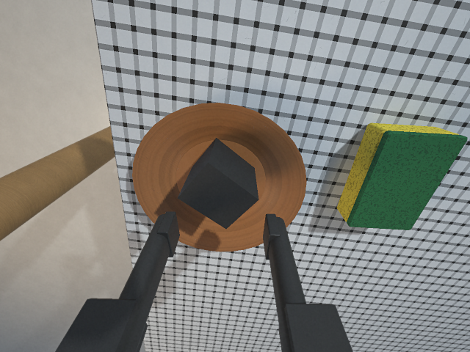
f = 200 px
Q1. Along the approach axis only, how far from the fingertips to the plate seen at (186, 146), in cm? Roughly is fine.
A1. 7 cm

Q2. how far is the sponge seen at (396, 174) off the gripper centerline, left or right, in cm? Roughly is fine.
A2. Right: 15 cm

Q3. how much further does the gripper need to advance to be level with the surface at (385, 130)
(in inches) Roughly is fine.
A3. 2 in

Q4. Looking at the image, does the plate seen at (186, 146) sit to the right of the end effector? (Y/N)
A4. N

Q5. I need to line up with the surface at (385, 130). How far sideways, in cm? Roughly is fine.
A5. Right: 13 cm

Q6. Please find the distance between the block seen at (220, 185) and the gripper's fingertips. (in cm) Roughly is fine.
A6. 3 cm

